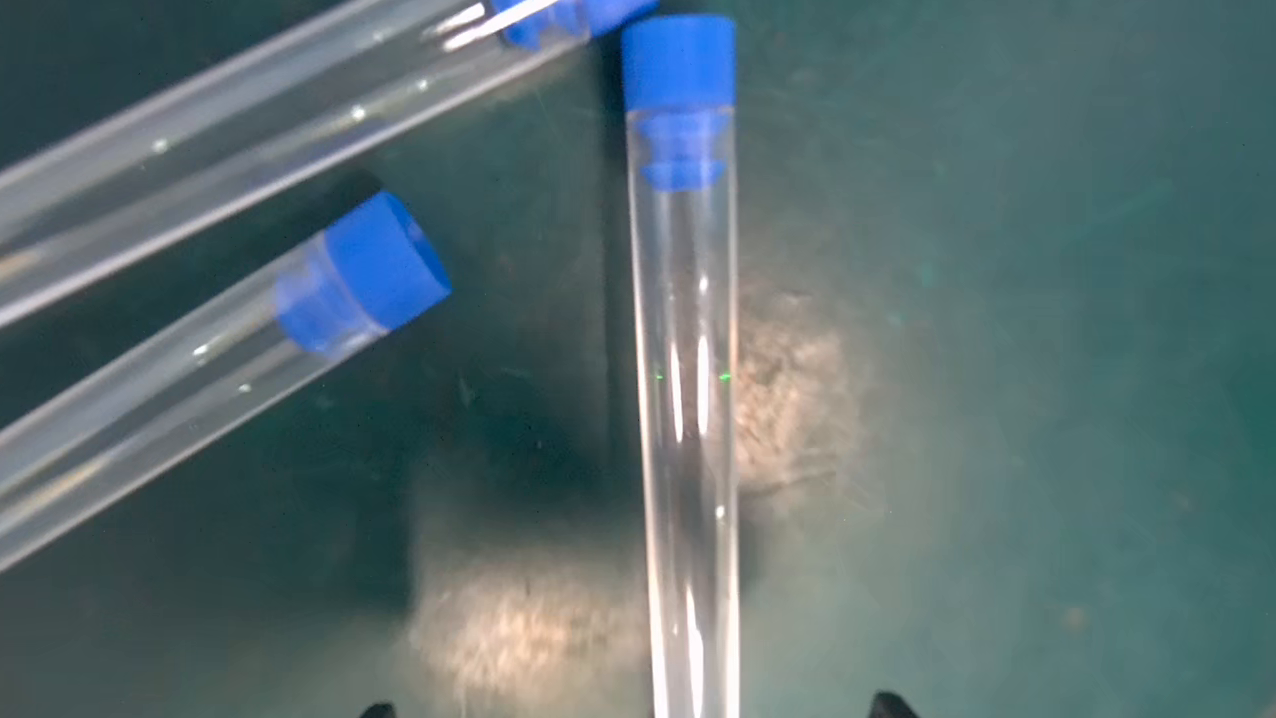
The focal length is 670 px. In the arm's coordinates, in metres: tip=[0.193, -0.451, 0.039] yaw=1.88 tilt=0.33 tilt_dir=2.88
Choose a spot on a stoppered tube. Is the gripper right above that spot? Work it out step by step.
Stoppered tube: pixel (685, 459)
Where the gripper would land: (610, 586)
Error right in the picture ≈ 0.012 m
Error up in the picture ≈ 0.021 m
Picture right, in the arm's axes = (cos(yaw), sin(yaw)) = (cos(1.88), sin(1.88)) = (-0.304, 0.953)
Picture up, in the arm's axes = (-sin(yaw), cos(yaw)) = (-0.953, -0.304)
Move = error right × picture right + error up × picture up = 0.012 × (-0.304, 0.953) + 0.021 × (-0.953, -0.304) = (-0.024, 0.005) m
Target = tip + move = (0.193, -0.451) + (-0.024, 0.005) = (0.169, -0.446) m
Distance to move = √((-0.024)² + 0.005²) = 0.025 m
Lined up (within 0.02 m)? 0.025 ≥ 0.02, so no
